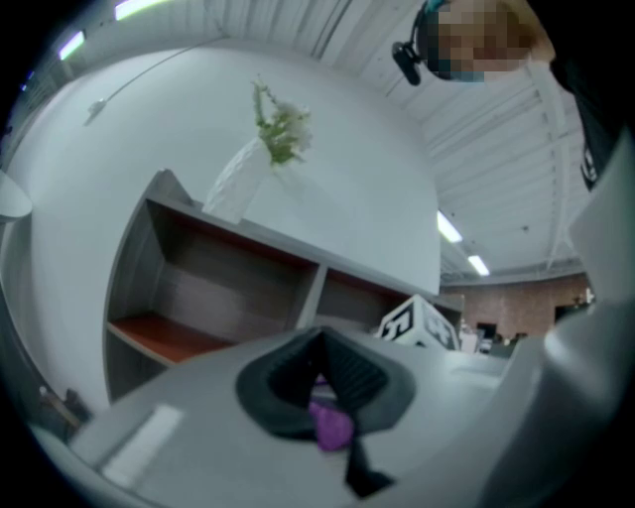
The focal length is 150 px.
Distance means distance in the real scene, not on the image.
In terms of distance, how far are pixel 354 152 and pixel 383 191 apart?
0.191 meters

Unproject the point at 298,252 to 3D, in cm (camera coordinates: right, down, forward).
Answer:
(-3.1, -0.2, 22.0)

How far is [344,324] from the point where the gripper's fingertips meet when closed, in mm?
298

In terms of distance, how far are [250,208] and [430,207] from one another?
82.8 centimetres

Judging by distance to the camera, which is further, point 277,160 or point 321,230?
point 321,230

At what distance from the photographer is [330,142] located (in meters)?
0.467

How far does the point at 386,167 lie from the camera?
0.565m

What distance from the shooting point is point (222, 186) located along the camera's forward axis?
20.1cm

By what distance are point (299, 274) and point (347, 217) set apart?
221mm

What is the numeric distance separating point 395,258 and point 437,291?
1.074ft

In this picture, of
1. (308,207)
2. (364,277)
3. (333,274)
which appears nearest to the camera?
(364,277)

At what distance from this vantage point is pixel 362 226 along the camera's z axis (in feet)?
1.466

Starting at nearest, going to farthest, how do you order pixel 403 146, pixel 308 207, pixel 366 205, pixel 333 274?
pixel 333 274 < pixel 308 207 < pixel 366 205 < pixel 403 146

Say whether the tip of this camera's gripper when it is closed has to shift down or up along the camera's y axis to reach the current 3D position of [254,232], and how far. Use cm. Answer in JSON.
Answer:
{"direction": "up", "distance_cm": 8.4}

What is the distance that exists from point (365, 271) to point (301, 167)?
0.358 m

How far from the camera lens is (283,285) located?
0.329 m

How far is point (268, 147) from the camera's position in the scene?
253mm

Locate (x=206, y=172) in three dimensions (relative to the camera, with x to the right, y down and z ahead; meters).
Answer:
(-0.283, -0.208, 0.298)

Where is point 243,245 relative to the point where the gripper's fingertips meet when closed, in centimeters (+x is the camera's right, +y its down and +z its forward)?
(-14.9, -6.9, 15.3)

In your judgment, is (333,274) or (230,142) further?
(230,142)

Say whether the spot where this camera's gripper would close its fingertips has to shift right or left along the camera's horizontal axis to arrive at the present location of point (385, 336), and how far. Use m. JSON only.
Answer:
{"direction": "right", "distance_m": 0.058}

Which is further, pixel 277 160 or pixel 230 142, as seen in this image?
pixel 230 142

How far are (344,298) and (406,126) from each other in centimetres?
128.4

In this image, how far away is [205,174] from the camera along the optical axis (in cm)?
29.6

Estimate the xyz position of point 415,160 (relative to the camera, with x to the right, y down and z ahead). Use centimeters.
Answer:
(57.1, -55.8, 71.0)

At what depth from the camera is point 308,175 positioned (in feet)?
1.331

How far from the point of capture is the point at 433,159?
130.1cm
